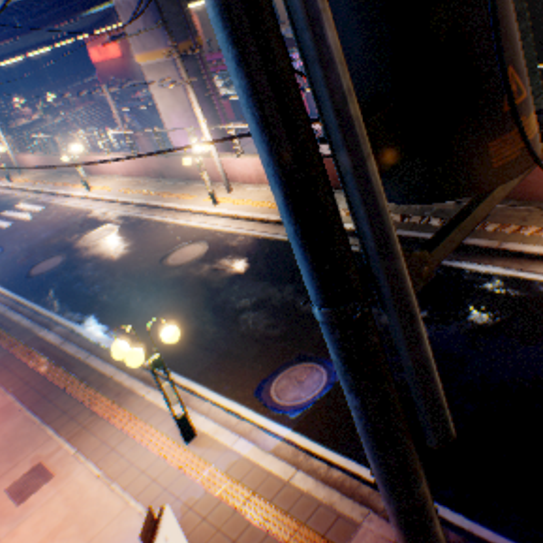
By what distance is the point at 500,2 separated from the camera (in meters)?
2.07

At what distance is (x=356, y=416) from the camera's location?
2481 millimetres

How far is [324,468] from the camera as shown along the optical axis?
949 centimetres

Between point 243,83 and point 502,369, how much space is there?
29.8 feet

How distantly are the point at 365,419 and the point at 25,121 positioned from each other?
67.7 m

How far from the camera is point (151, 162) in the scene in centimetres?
2567

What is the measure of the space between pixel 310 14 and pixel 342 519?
25.4 feet

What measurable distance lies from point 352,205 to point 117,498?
9.28 m

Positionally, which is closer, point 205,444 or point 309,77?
point 309,77

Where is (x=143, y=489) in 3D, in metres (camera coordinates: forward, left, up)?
(10.22, 1.93, -3.21)

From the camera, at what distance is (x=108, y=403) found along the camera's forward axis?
41.3 feet

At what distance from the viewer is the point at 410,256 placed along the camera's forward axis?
2.49 m

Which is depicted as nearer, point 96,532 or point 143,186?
point 96,532

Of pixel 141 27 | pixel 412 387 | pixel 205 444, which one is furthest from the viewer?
pixel 141 27

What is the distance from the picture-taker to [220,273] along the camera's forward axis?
1636cm

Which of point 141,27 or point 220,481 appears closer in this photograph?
point 220,481

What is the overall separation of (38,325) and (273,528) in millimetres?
10452

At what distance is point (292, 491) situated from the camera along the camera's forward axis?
358 inches

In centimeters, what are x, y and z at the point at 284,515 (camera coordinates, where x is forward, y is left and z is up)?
(880, -21, -313)

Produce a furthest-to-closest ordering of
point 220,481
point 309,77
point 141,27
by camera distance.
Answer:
point 141,27, point 220,481, point 309,77

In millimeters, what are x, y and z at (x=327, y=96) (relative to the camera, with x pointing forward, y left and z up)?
(1879, -184, 576)

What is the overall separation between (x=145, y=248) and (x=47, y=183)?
50.7 feet

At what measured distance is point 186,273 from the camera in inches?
673
